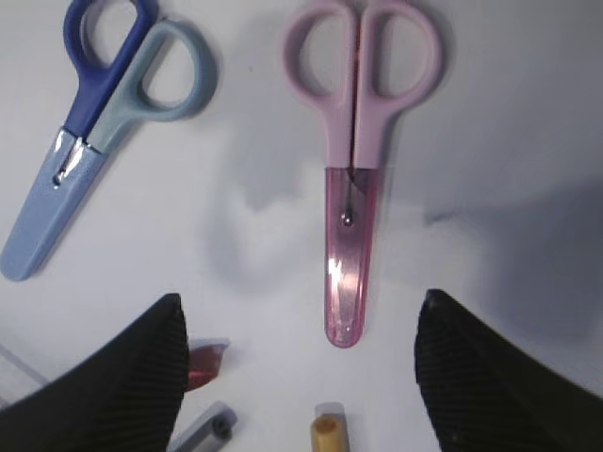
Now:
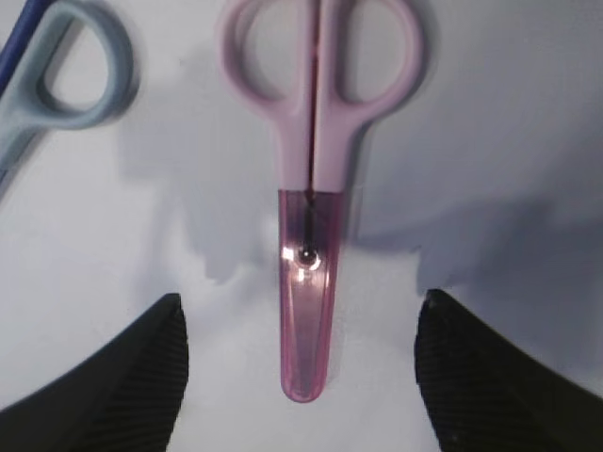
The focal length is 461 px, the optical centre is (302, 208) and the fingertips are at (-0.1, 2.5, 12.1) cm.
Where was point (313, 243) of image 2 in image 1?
[353, 211]
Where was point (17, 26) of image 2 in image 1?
[127, 40]
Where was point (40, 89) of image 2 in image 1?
[139, 91]
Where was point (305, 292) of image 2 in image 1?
[346, 253]
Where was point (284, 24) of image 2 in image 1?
[332, 36]
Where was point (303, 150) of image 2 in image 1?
[346, 134]
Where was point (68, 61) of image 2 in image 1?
[162, 68]
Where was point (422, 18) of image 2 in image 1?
[441, 30]
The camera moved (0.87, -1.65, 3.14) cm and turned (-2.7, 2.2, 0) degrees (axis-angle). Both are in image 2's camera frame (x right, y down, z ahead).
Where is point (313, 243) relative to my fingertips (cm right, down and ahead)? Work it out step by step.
Same point in image 1: (353, 211)
Lens distortion: small
Without the rotation = (353, 211) rotated by (2.7, -2.2, 0) degrees = (335, 189)
Shift in y = 189 − 243 = -54 px
Pixels from centre = 189 − 208 = -19 px
Depth = (focal length × move down − pixels from centre × move ahead) ÷ shift = (461 × (-1.65) − (-19) × 3.14) ÷ (-54) = (-760.65 − (-59.66)) ÷ (-54) = -700.99 ÷ (-54) = 13.0 cm
Right of the camera = (x − centre x) × depth ÷ focal length = (313 − 302) × 13.0 ÷ 461 = 0.3 cm
Down from the camera = (y − centre y) × depth ÷ focal length = (243 − 208) × 13.0 ÷ 461 = 1.0 cm
From the fingertips = (right, down, depth) − fingertips = (0.3, 1.0, 13.0) − (-0.1, 2.5, 12.1) = (0.4, -1.5, 0.9) cm
Between the fingers? maybe
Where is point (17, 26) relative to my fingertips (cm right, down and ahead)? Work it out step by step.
Same point in image 1: (127, 40)
Lens distortion: small
Without the rotation = (127, 40) rotated by (2.7, -2.2, 0) degrees = (103, 12)
Shift in x = 103 − 17 = 86 px
Pixels from centre = 103 − 302 = -199 px
Depth = (focal length × move right − pixels from centre × move ahead) ÷ shift = (461 × 0.87 − (-199) × 3.14) ÷ 86 = (401.07 − (-624.86)) ÷ 86 = 1025.93 ÷ 86 = 11.9 cm
Right of the camera = (x − centre x) × depth ÷ focal length = (17 − 302) × 11.9 ÷ 461 = -7.4 cm
Down from the camera = (y − centre y) × depth ÷ focal length = (26 − 208) × 11.9 ÷ 461 = -4.7 cm
From the fingertips = (right, down, depth) − fingertips = (-7.4, -4.7, 11.9) − (-0.1, 2.5, 12.1) = (-7.3, -7.2, -0.2) cm
Between the fingers? no
